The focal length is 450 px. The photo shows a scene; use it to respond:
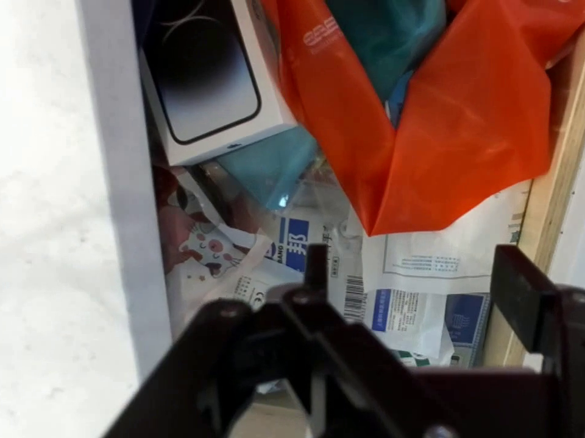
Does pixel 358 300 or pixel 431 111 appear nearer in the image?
pixel 431 111

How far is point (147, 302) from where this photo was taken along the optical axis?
0.28 m

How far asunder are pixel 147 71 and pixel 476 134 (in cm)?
23.2

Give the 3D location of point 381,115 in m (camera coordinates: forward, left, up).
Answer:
(0.287, -0.058, 0.067)

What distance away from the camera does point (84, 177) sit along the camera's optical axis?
0.23 m

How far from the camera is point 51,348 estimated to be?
0.936ft

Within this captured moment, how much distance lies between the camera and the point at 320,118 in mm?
301

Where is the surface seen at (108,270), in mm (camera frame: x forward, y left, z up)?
(250, 98, -28)

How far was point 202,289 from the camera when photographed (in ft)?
1.25

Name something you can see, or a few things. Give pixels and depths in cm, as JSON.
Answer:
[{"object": "phone box", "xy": [208, 79], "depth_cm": 31.3}]

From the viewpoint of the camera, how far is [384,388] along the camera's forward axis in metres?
0.08

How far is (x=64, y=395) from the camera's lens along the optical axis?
0.990 ft

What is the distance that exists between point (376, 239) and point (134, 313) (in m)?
0.18

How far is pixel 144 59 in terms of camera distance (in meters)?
0.33

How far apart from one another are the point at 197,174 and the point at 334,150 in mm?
111

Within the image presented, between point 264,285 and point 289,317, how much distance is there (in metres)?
0.27

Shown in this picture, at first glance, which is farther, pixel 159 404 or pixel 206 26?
pixel 206 26

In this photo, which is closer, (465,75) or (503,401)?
(503,401)
